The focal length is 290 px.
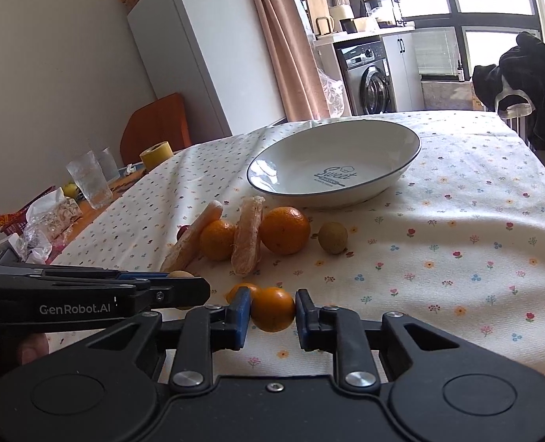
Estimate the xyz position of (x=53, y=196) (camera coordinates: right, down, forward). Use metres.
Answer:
(-0.543, -0.063, 0.580)

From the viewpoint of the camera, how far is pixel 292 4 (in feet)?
3.627

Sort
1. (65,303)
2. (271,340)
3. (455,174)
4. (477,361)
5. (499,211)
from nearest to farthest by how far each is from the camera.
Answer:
(477,361)
(65,303)
(271,340)
(499,211)
(455,174)

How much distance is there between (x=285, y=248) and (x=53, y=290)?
0.600 feet

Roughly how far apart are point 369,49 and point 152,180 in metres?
1.763

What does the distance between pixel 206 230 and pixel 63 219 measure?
502mm

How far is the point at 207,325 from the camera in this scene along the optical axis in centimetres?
8.3

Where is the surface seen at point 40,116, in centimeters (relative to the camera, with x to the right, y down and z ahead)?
(-109.8, -49.7, 100.3)

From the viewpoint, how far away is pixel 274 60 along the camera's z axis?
1196 mm

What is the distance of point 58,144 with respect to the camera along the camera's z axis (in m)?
1.103

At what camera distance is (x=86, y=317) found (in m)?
0.099

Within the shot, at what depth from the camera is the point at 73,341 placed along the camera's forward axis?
23.2cm

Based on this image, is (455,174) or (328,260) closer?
(328,260)

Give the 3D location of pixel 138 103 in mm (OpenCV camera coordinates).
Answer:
(-705, -618, 1345)

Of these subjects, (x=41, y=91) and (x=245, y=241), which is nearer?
(x=245, y=241)

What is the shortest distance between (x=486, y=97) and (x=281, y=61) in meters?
0.905

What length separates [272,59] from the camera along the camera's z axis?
1.197 metres

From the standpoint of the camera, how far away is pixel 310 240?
265 millimetres

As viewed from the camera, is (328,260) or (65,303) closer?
(65,303)

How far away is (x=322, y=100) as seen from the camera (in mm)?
1344

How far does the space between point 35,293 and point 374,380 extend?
0.119 meters

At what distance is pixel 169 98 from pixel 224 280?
4.009ft

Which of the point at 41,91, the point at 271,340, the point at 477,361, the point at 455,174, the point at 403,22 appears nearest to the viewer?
the point at 477,361
